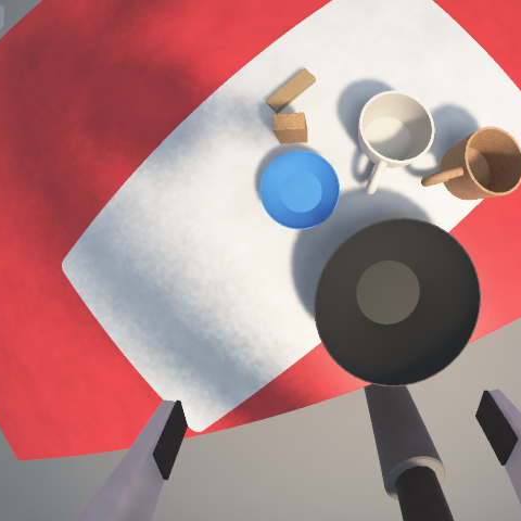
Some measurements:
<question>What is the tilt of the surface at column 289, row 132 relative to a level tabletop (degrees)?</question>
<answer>about 88 deg</answer>
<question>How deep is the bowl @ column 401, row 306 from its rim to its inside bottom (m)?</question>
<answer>about 0.073 metres</answer>
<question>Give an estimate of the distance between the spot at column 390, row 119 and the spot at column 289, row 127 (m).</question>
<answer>about 0.130 metres</answer>
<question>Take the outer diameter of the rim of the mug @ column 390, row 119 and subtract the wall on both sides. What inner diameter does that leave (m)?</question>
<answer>about 0.072 metres</answer>
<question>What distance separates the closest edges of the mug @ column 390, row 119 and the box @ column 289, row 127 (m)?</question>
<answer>about 0.055 metres</answer>
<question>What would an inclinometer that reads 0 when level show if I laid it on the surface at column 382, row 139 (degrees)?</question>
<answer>about 0 deg</answer>
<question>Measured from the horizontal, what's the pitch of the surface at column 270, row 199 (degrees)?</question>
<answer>about 49 deg</answer>
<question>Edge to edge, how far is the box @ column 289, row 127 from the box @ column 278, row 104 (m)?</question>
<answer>about 0.020 metres</answer>
